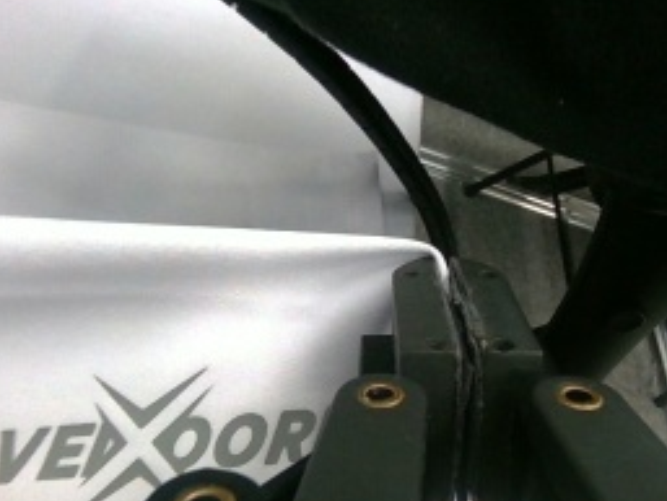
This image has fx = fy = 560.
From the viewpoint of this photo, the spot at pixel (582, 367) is 38.8 centimeters away.
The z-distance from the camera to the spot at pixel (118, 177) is 19.1 centimeters.
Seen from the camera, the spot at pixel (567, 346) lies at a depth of 38.3 centimeters.
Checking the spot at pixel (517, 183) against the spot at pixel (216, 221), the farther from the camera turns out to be the spot at pixel (517, 183).
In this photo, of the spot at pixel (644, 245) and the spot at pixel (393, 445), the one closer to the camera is the spot at pixel (393, 445).
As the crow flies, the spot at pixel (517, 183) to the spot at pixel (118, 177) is 123.7 centimeters.
